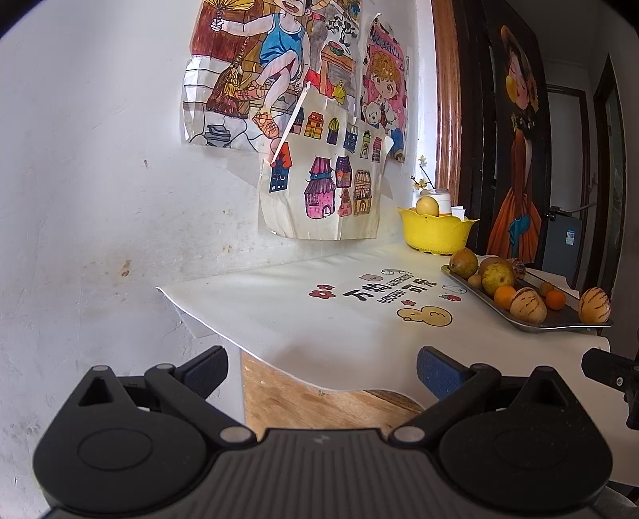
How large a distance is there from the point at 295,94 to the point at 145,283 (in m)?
0.364

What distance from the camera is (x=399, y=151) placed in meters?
0.734

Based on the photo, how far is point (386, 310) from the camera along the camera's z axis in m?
0.317

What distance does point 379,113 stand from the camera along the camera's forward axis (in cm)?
62.2

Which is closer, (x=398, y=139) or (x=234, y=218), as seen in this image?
(x=234, y=218)

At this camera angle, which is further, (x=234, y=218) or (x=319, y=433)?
(x=234, y=218)

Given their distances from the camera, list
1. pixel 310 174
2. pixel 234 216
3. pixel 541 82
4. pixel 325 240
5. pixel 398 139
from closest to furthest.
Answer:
1. pixel 234 216
2. pixel 310 174
3. pixel 325 240
4. pixel 398 139
5. pixel 541 82

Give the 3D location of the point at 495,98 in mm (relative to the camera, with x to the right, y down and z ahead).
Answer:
(700, -716, 881)

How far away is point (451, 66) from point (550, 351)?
0.872 meters

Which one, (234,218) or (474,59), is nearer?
(234,218)

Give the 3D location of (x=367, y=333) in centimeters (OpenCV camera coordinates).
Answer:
(4.0, 5.1, 26.0)

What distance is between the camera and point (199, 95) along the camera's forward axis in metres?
0.291

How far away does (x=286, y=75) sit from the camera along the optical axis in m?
0.387

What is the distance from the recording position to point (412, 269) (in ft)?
1.753

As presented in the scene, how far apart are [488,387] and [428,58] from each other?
101.3 cm

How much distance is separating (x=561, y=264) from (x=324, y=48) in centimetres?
199.5

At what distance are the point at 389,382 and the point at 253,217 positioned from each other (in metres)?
0.314

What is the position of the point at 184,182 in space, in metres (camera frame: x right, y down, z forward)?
(-0.167, -0.114, 0.319)

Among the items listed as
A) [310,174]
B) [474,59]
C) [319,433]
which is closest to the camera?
[319,433]

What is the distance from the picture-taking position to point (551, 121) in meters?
1.713

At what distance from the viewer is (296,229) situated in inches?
18.52

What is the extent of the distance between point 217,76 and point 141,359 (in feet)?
1.221

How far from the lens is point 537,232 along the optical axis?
4.144 ft
